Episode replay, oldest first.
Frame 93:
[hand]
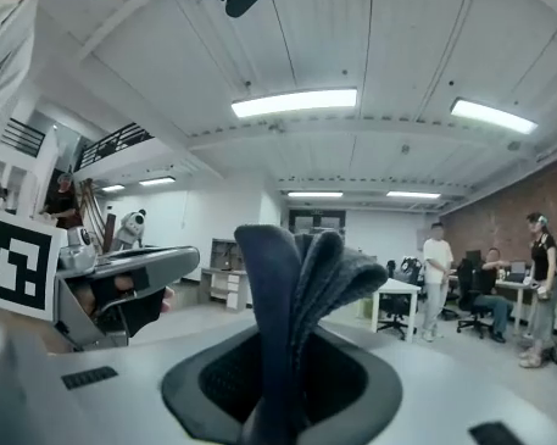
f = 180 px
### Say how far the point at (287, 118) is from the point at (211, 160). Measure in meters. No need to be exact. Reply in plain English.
My estimate is 1.9 meters.

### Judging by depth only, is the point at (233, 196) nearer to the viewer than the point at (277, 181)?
yes

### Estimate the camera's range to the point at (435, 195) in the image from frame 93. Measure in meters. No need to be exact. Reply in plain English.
I'd estimate 3.3 meters.

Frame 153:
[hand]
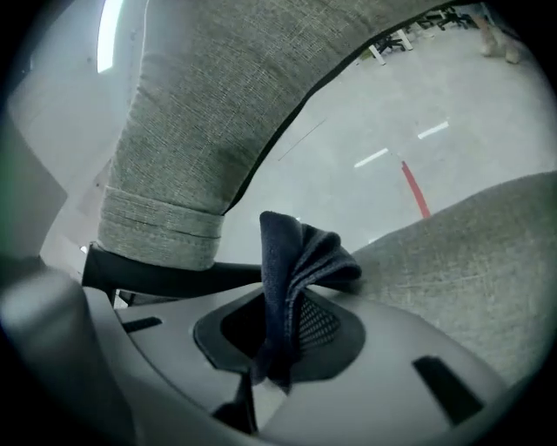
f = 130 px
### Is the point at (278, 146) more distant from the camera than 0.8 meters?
yes

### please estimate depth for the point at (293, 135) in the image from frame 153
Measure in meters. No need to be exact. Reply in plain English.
1.7 meters.

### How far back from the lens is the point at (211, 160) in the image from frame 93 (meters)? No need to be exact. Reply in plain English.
3.5 meters.

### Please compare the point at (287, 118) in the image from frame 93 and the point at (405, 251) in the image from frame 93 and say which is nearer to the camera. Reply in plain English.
The point at (287, 118) in the image from frame 93 sits closer.

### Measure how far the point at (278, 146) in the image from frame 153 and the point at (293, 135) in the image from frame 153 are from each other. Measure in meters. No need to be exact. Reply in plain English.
~0.3 meters

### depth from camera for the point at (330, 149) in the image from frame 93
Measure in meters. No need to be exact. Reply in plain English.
Estimated at 3.0 meters.

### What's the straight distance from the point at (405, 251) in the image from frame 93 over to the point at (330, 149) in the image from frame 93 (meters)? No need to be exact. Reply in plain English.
Approximately 3.5 meters.

